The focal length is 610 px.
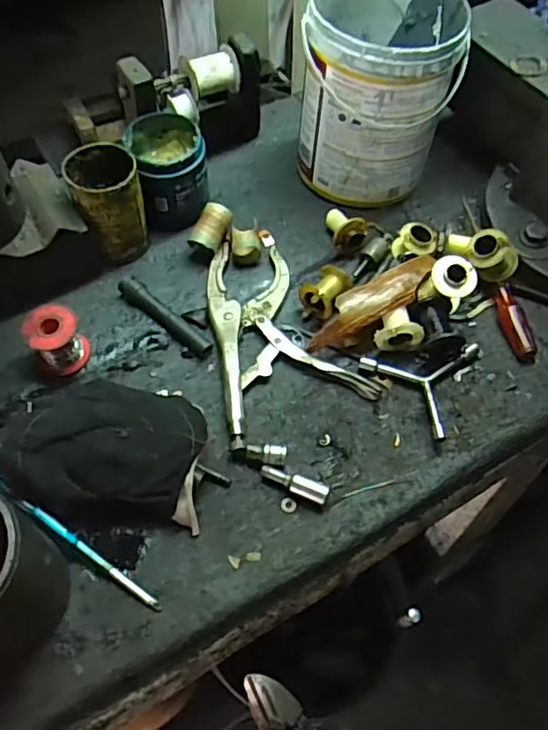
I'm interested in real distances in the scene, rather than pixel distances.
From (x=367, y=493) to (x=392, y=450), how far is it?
0.176ft

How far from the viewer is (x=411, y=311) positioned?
646mm

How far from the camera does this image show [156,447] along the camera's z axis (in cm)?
55.7

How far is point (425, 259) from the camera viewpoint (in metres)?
0.655

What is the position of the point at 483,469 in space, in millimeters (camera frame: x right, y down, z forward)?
(209, 105, 605)

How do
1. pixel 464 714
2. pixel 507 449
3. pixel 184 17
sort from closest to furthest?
1. pixel 507 449
2. pixel 464 714
3. pixel 184 17

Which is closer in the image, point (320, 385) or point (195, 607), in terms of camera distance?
point (195, 607)

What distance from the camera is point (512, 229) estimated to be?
28.02 inches

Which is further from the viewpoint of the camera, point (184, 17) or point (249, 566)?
point (184, 17)

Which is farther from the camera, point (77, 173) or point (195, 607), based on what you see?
point (77, 173)

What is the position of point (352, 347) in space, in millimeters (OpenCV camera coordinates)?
(86, -19, 660)

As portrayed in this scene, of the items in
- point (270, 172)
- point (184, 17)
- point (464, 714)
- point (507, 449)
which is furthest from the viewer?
point (184, 17)

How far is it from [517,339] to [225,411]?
1.054 feet

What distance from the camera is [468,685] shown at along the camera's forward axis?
1230 millimetres

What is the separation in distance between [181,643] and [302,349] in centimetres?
30.4

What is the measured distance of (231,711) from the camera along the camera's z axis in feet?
3.448

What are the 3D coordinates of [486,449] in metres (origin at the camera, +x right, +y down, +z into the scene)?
(0.213, 0.085, 0.605)

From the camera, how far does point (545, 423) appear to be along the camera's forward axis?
2.042 ft

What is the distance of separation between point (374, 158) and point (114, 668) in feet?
1.927

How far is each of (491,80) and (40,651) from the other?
75.8 cm

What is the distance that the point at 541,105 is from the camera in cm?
63.2

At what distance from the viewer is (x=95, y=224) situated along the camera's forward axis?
0.660m

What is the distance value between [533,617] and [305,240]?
1.038 meters
